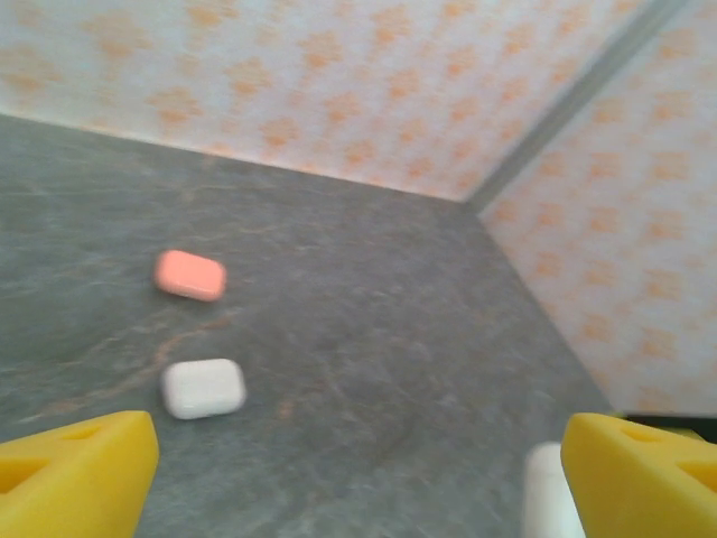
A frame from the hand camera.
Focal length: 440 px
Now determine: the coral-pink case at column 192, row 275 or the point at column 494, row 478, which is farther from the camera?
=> The point at column 494, row 478
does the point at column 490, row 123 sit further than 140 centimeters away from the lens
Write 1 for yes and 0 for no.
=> 0
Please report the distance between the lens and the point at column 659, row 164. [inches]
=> Roughly 27.3 inches
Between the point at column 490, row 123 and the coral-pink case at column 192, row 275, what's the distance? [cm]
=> Roughly 60.1 centimeters
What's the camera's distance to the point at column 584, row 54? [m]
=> Roughly 0.723 meters
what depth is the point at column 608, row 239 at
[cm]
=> Roughly 74.7 centimeters
